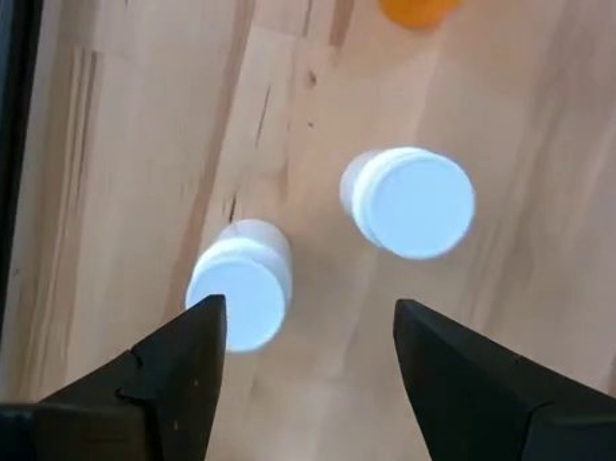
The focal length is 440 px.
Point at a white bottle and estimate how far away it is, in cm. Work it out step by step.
Pixel: (406, 192)
Opposite edges: (386, 249), (426, 150)
Span in the image = √((426 − 386)² + (249 − 150)²) = 107 px
True span ≈ 3.4 cm
Distance from the camera = focal length × true span / span in the image = 440 × 3.4 / 107 = 14.0 cm
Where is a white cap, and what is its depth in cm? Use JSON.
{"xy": [242, 270], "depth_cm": 14.7}
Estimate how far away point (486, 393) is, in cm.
7.0
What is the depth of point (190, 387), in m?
0.08
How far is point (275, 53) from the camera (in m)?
0.20
